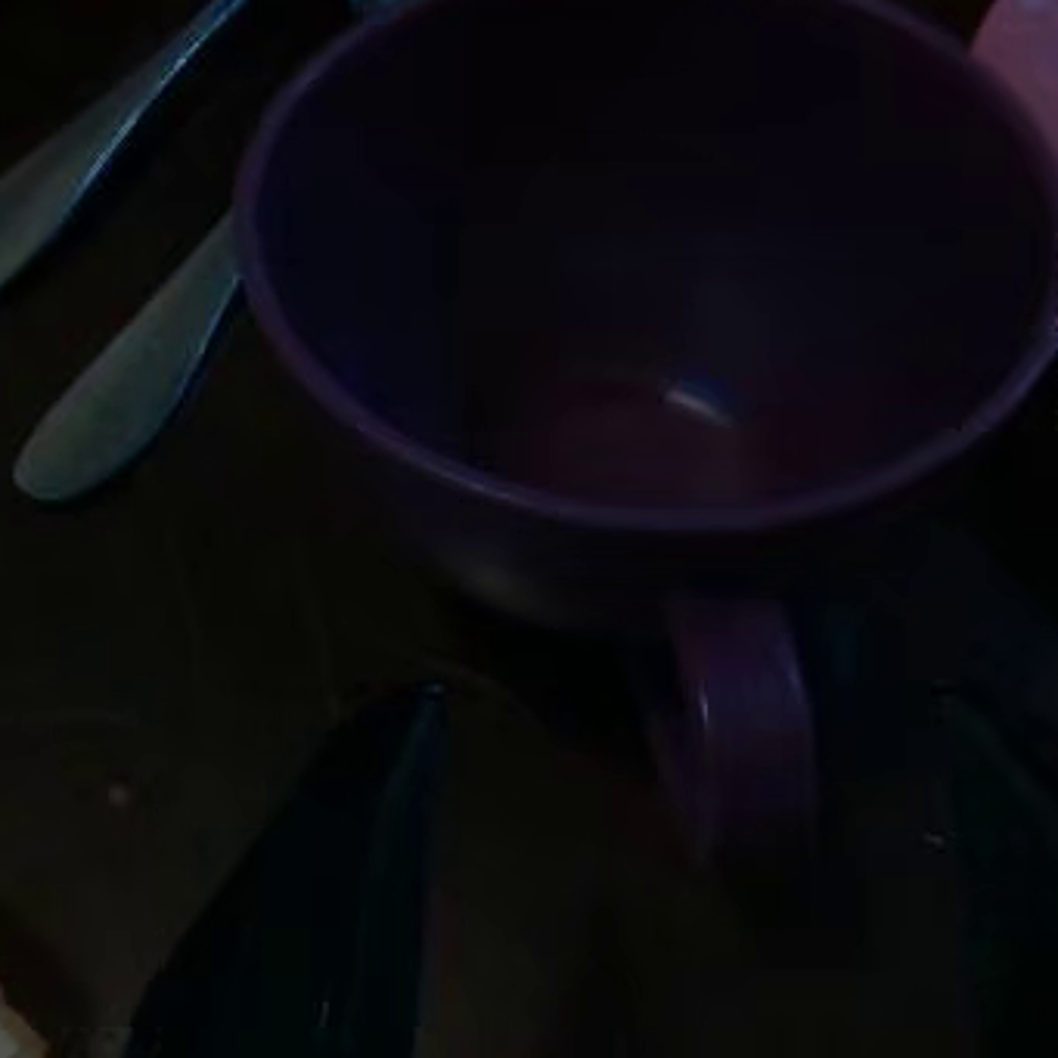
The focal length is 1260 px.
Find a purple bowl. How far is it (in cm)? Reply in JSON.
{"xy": [671, 318], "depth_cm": 20.3}
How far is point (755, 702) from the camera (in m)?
0.132
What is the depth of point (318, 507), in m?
0.200
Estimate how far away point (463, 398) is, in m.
0.195
